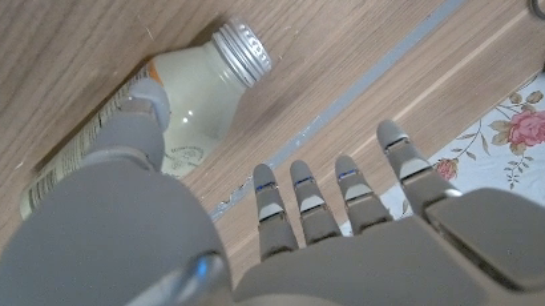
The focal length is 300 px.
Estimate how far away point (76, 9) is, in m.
0.167
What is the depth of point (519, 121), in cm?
45.2
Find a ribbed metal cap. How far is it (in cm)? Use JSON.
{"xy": [242, 49], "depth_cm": 17.2}
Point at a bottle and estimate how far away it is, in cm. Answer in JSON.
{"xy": [206, 73], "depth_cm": 17.1}
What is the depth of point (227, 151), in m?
0.292
